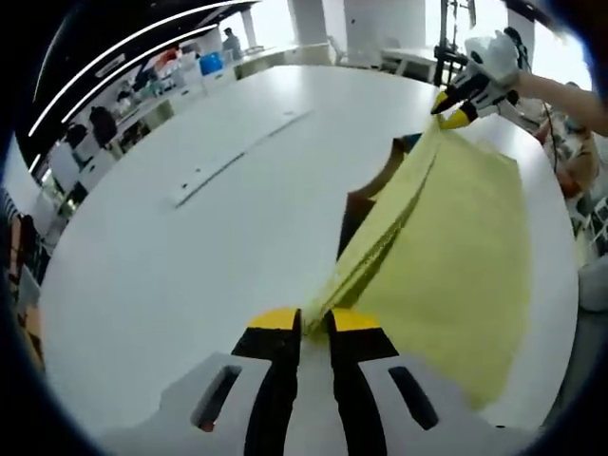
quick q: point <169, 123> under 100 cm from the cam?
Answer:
Yes.
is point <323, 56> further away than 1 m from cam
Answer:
Yes.
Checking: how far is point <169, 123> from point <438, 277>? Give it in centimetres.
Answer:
The distance separating point <169, 123> and point <438, 277> is roughly 80.7 cm.
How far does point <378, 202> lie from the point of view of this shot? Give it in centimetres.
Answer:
Looking through the camera, point <378, 202> is about 18.4 cm away.
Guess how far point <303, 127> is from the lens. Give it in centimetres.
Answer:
From the lens, point <303, 127> is about 30.2 cm away.
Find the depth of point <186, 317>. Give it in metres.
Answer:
Looking through the camera, point <186, 317> is about 0.143 m away.
